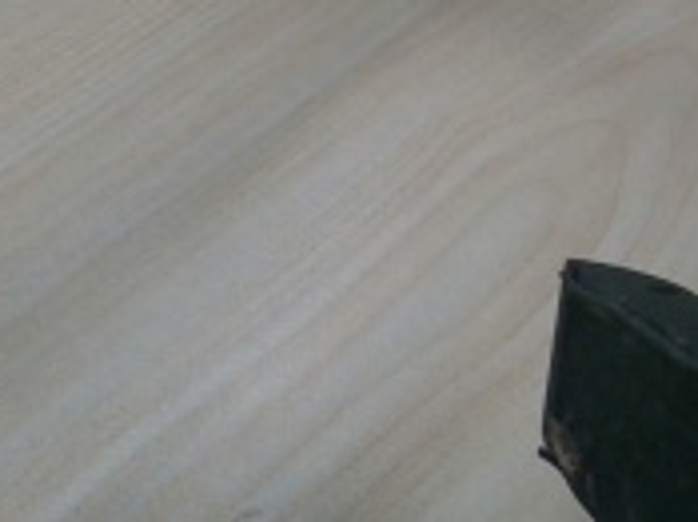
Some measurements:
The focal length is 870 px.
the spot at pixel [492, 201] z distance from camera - 6.7 in
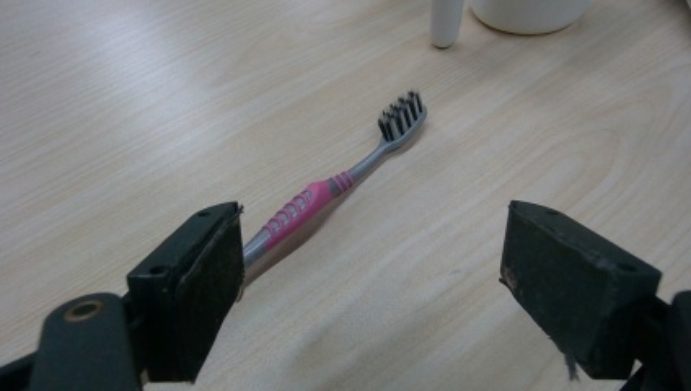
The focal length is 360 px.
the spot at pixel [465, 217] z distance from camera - 5.9 in
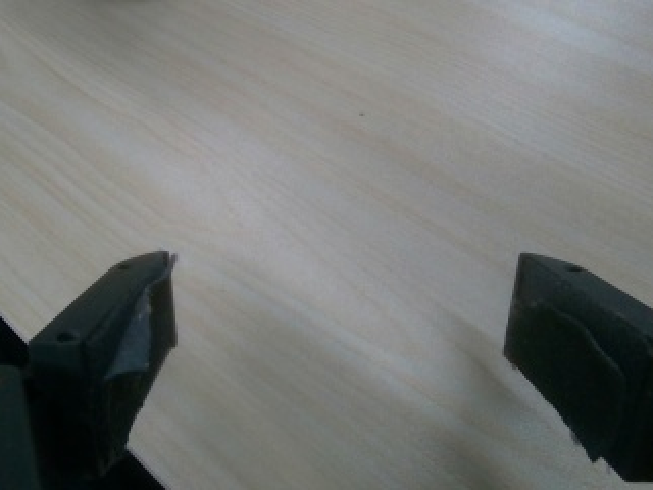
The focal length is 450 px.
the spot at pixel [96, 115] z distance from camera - 6.3 in
